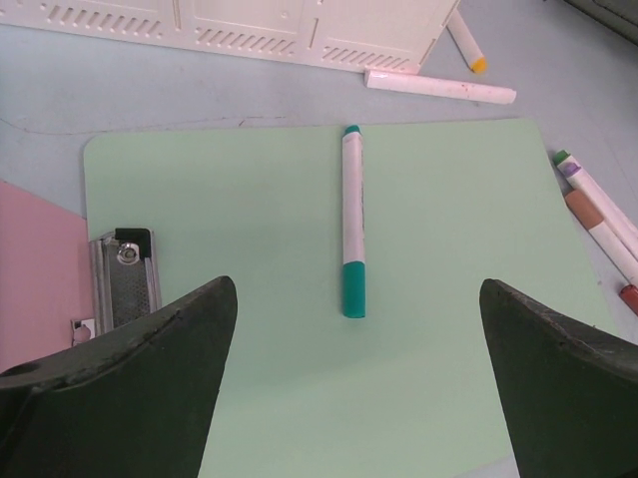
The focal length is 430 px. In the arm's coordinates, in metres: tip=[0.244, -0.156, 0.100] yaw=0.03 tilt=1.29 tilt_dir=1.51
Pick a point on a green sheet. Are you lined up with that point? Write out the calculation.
Green sheet: at (358, 397)
Where the gripper would land if lowered vertically: (307, 336)
Offset right in the image ≈ 0.029 m
Offset up in the image ≈ -0.031 m
Image right, in the arm's axes = (cos(yaw), sin(yaw)) = (cos(0.03), sin(0.03)) = (1.000, 0.030)
Image up, in the arm's axes = (-sin(yaw), cos(yaw)) = (-0.030, 1.000)
Move = offset right × image right + offset up × image up = 0.029 × (1.000, 0.030) + (-0.031) × (-0.030, 1.000) = (0.030, -0.030) m
New position = tip + move = (0.244, -0.156) + (0.030, -0.030) = (0.274, -0.186) m
Distance to move = √(0.030² + (-0.030)²) = 0.042 m
Lined up (within 0.02 m)? 0.042 ≥ 0.02, so no
